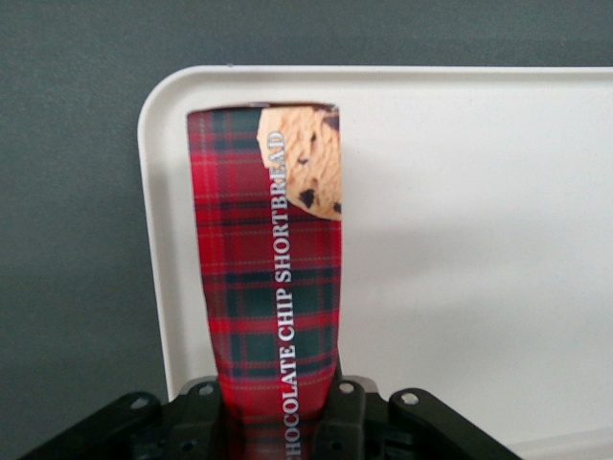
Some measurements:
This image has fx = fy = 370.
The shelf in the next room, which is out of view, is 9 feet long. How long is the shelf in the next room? The shelf in the next room is 9 feet long.
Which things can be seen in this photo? A tartan box of chocolate chip shortbread, a white tray, black gripper fingers and a dark grey surface are in view.
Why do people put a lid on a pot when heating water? A lid keeps heat in, so the water boils faster.
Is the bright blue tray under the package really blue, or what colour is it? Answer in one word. White
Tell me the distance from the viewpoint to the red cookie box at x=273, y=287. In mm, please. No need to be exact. Around 96 millimeters.
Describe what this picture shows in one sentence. A black gripper is at the lower end of a red tartan box of chocolate chip shortbread, over a white tray on a dark grey surface.
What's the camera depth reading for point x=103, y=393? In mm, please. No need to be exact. Around 212 millimeters.
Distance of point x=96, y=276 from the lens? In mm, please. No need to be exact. Around 201 millimeters.
